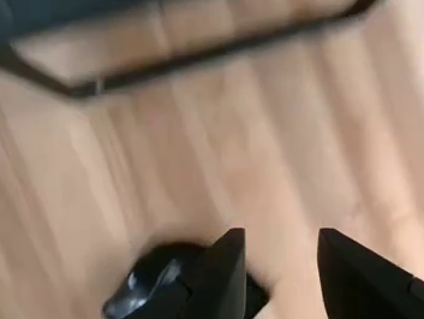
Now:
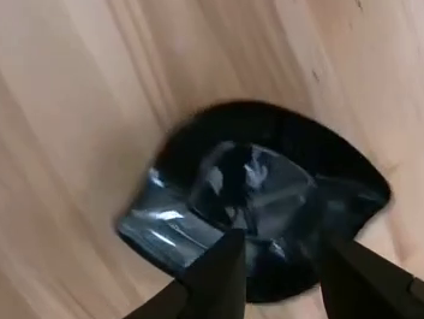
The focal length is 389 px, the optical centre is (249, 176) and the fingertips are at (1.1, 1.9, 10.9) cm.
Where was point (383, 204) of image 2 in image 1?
[267, 302]
